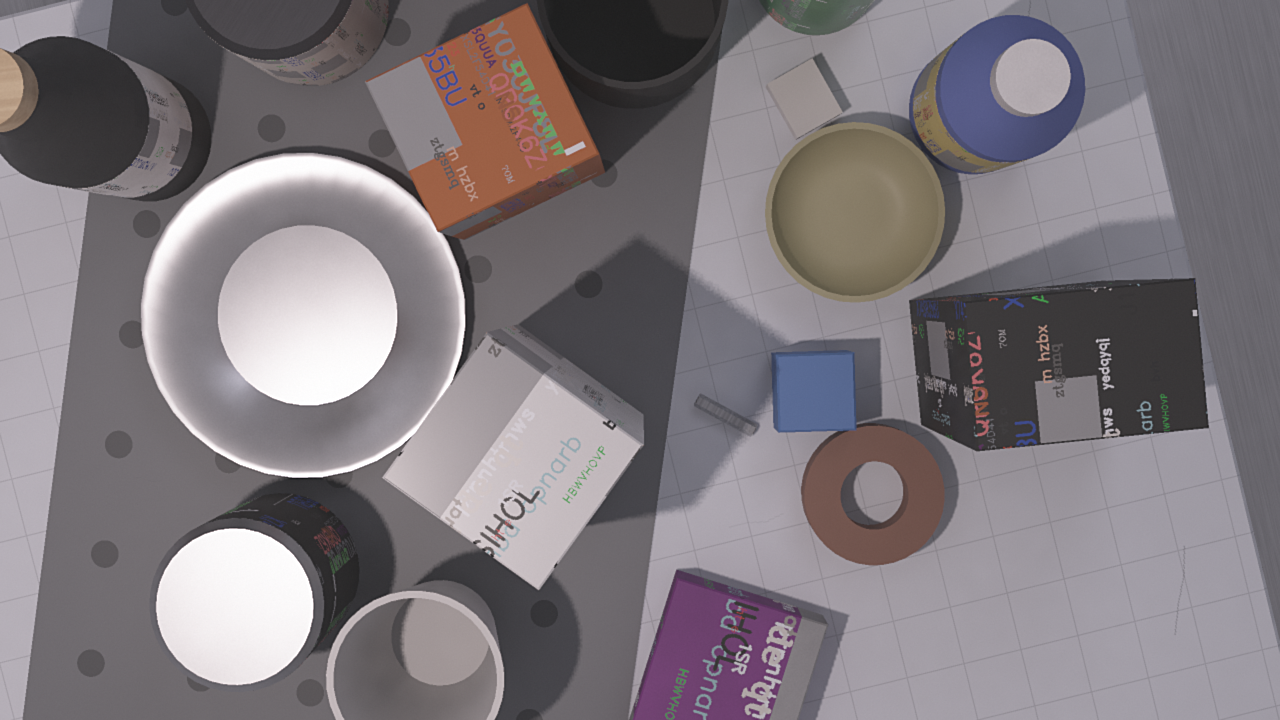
* **direct distance the bowl located at (855, 212)–the box located at (1060, 363) (centimetres):** 18
* **closer to camera (the bowl located at (855, 212) vs the point at (531, 98)):** point at (531, 98)
* **depth of the box located at (1060, 363) (centimetres):** 76
